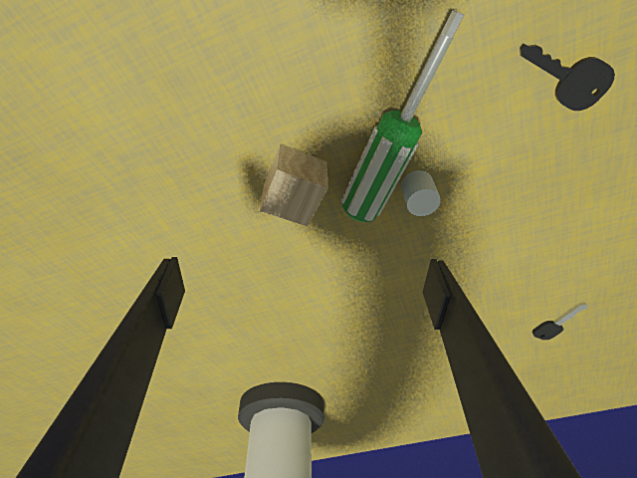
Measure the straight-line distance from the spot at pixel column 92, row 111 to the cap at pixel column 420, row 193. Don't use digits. seven inches
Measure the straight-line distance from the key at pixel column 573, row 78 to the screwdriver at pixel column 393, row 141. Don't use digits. four inches
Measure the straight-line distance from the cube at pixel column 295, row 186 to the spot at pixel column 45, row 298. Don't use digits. nine inches
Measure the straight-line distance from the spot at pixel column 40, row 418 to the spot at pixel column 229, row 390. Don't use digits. nine inches
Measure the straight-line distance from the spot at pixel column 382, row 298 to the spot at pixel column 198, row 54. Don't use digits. eight inches
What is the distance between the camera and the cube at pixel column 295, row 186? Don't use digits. nine inches
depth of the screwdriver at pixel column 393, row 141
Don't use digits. eight inches
